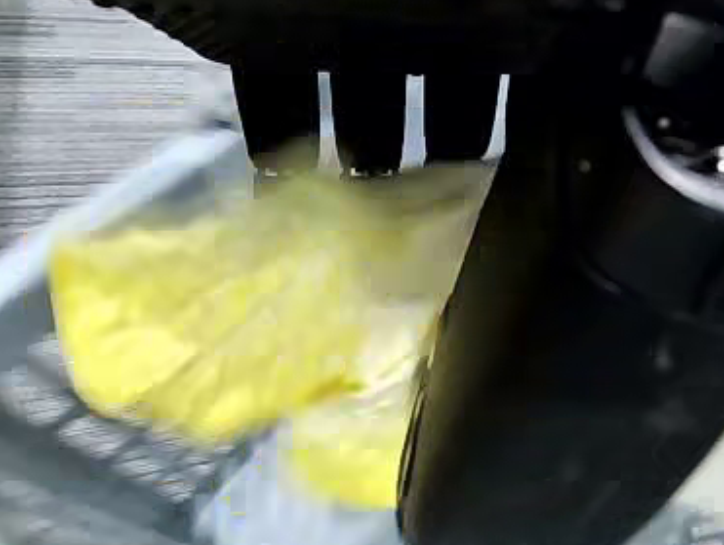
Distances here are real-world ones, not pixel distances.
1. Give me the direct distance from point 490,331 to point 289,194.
It comes to 54 millimetres.
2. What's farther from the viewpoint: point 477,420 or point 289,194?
Point 289,194 is the more distant one.
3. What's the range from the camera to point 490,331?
Looks like 66 millimetres.
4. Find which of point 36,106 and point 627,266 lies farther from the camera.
Probably point 36,106.
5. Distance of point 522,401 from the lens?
67 millimetres or so.
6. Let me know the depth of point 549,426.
I'd estimate 68 millimetres.
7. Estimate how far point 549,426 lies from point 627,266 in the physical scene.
About 25 millimetres apart.
